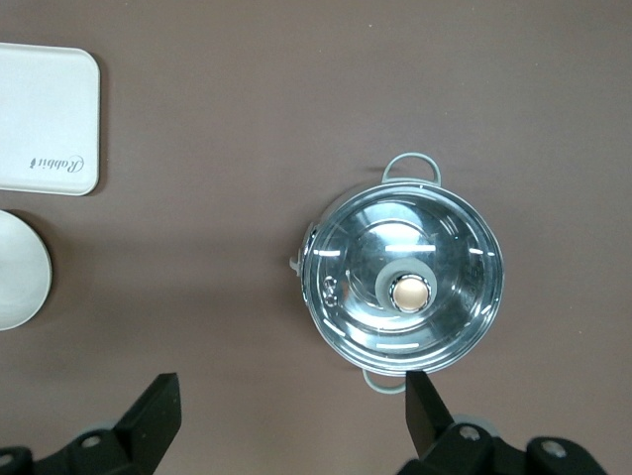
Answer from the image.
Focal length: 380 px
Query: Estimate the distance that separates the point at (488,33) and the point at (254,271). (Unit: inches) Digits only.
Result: 19.5
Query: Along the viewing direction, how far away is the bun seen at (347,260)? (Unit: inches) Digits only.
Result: Not in the image.
